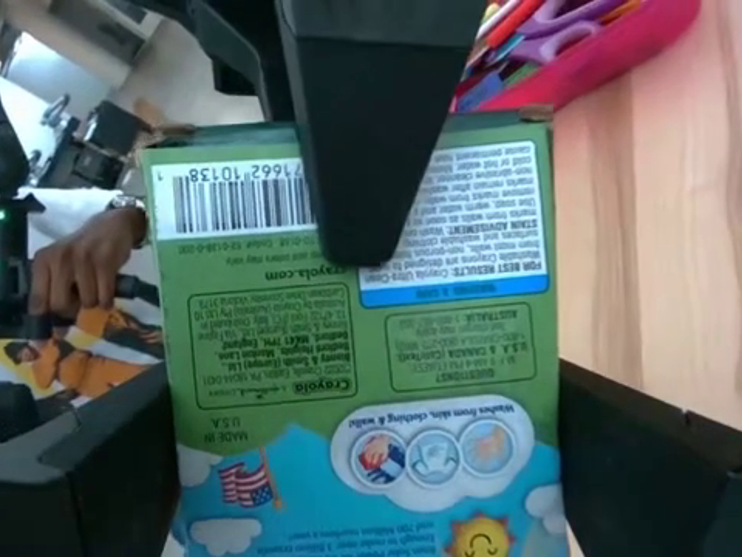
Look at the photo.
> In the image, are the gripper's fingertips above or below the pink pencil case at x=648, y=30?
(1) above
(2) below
2
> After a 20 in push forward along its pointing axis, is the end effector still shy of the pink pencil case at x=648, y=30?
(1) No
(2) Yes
1
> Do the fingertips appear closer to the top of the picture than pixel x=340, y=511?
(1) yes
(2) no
1
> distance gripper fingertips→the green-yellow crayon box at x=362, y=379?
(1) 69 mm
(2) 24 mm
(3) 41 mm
2
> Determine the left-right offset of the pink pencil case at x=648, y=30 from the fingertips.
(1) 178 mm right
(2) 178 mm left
1
